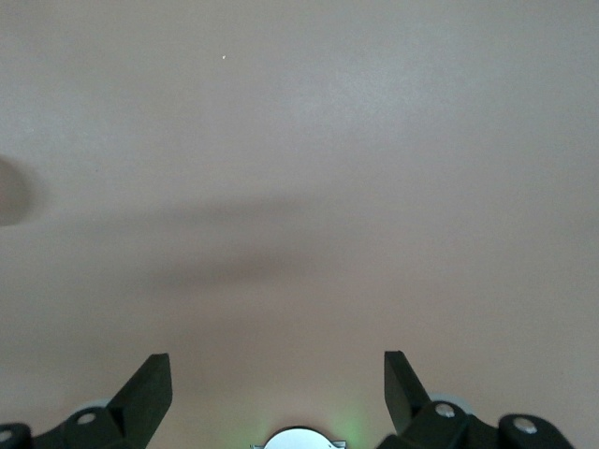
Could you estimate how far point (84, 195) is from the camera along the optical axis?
1.986ft

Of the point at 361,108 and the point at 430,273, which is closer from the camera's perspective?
the point at 361,108

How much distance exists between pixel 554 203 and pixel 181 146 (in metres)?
0.614

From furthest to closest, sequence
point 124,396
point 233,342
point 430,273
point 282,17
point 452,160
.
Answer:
point 233,342 > point 430,273 > point 452,160 > point 282,17 > point 124,396

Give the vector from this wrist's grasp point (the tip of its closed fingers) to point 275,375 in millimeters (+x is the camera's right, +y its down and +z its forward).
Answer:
(-38, 219, 508)

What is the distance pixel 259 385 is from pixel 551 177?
621mm

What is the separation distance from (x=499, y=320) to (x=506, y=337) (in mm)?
37

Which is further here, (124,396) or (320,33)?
(320,33)

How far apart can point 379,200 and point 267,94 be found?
24.6 cm

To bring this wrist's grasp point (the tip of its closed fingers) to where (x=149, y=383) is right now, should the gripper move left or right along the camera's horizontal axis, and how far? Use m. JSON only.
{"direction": "left", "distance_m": 0.044}

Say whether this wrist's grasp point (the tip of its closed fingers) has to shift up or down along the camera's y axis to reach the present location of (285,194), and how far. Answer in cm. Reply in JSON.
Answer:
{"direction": "up", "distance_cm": 11.2}

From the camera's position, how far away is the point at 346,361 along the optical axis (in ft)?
2.171

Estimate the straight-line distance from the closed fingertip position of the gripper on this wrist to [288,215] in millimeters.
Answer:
446

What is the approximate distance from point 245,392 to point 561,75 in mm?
750

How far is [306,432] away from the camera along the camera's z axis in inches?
27.02

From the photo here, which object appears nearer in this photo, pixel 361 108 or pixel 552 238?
pixel 361 108

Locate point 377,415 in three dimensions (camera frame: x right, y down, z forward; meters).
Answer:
(0.145, 0.362, 0.686)

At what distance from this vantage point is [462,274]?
61.8cm

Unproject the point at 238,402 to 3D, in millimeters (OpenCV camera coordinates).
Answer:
(-121, 338, 687)

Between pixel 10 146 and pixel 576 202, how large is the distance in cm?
93.0

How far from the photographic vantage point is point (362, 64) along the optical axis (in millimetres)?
548

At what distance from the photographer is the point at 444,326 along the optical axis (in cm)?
64.1

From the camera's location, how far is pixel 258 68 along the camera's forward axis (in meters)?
0.553

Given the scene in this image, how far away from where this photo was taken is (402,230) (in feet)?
1.981

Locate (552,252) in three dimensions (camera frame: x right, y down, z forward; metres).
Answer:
(0.423, 0.044, 0.605)

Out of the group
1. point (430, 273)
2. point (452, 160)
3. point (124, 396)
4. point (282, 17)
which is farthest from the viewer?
point (430, 273)

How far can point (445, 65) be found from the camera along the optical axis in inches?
21.46
